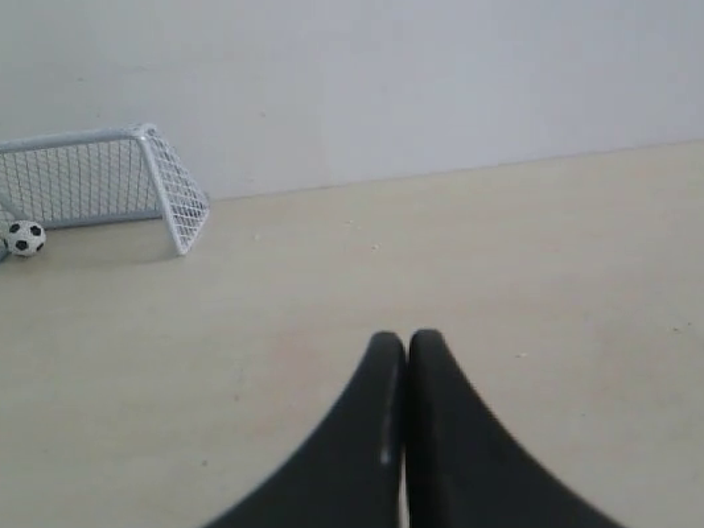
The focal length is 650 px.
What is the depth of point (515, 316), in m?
0.462
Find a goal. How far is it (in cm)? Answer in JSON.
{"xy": [101, 177], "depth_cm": 64.6}
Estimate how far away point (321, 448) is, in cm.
7.8
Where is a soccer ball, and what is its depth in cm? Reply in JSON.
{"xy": [24, 238], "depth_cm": 64.8}
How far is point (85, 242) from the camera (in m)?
0.653
